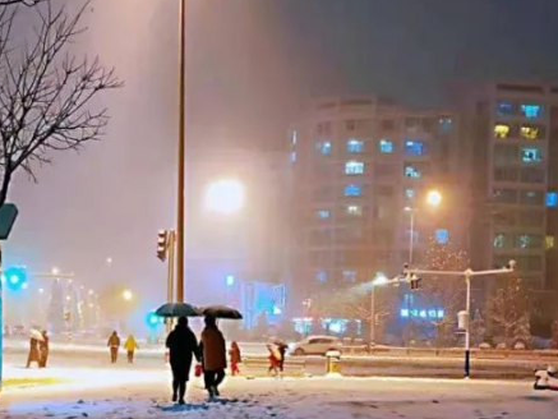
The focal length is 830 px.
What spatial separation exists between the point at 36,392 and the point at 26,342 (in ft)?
146

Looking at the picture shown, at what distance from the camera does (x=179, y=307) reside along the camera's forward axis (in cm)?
1990

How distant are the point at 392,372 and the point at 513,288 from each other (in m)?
41.4

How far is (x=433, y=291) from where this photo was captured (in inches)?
3012

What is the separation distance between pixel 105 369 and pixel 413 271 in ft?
66.5

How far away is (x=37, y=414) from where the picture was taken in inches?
504

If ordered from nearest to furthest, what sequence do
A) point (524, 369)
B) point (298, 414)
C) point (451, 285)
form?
point (298, 414) → point (524, 369) → point (451, 285)

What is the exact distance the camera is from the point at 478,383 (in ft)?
91.5

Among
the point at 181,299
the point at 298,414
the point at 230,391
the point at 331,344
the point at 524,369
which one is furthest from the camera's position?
the point at 331,344

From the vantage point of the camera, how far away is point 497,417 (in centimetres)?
1305

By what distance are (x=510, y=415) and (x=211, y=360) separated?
6595mm

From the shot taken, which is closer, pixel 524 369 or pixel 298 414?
pixel 298 414

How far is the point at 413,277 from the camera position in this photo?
44.5 m

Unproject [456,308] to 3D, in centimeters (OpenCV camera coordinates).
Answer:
(1556, 888, 7599)

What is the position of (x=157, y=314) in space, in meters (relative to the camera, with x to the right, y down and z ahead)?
(-2.91, 2.54, 19.67)

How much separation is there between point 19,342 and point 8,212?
49006 mm

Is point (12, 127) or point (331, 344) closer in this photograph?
point (12, 127)

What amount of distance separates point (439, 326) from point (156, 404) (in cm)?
6230

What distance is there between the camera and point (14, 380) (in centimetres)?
2454

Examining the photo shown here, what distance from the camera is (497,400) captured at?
57.1 feet

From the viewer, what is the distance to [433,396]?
61.1ft

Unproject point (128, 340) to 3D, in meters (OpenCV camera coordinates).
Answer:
(-6.97, 6.07, 37.67)

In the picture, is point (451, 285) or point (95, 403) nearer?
point (95, 403)
